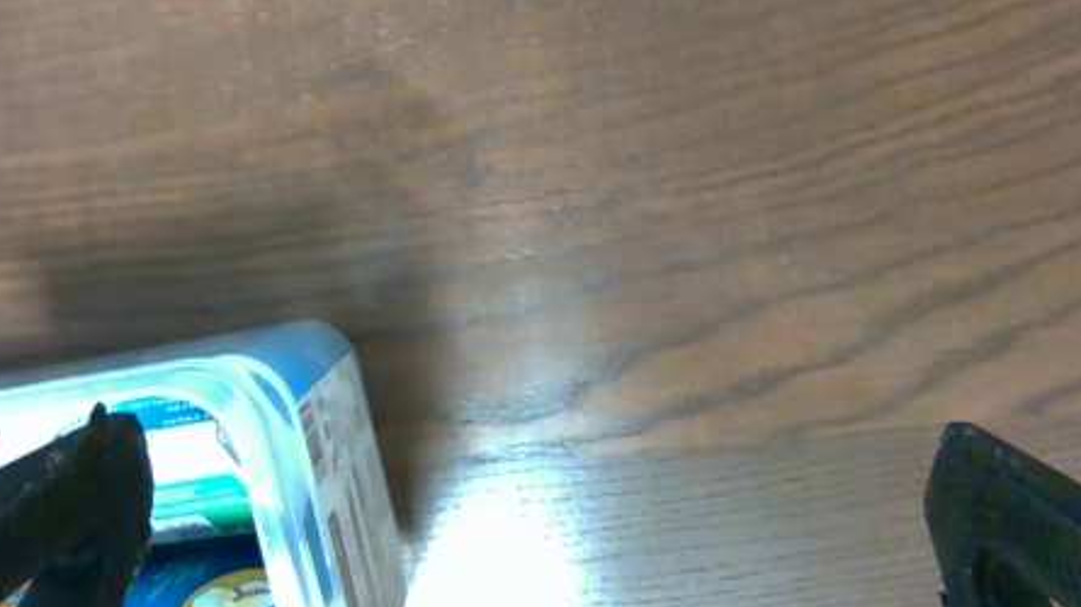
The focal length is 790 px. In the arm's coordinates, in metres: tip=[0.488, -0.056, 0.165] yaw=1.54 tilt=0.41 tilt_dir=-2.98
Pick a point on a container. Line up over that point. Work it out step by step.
Container: pixel (244, 401)
Going straight down, the gripper lands at: (582, 285)
Gap right in the picture ≈ -0.076 m
Gap up in the picture ≈ -0.017 m
Picture right, in the arm's axes = (cos(yaw), sin(yaw)) = (cos(1.54), sin(1.54)) = (0.031, 1.000)
Picture up, in the arm's axes = (-sin(yaw), cos(yaw)) = (-1.000, 0.031)
Move = gap right × picture right + gap up × picture up = -0.076 × (0.031, 1.000) + (-0.017) × (-1.000, 0.031) = (0.015, -0.077) m
New position = tip + move = (0.488, -0.056) + (0.015, -0.077) = (0.503, -0.133) m
Length of the move = √(0.015² + (-0.077)²) = 0.078 m
Already lined up (within 0.02 m)? 0.078 ≥ 0.02, so no
